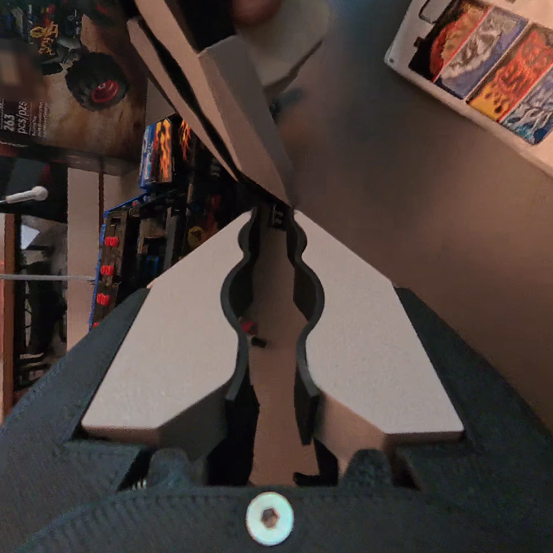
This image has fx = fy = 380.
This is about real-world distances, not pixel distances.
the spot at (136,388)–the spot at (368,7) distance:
8.0 inches
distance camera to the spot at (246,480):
9.7 inches
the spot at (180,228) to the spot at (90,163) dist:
9.3 inches
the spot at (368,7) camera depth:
7.2 inches
